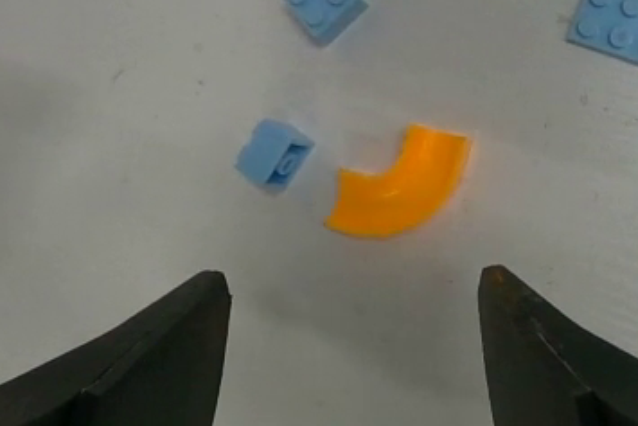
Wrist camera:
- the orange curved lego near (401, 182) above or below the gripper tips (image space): above
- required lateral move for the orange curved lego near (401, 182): right
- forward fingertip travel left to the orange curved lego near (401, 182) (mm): 40
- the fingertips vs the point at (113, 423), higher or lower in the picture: higher
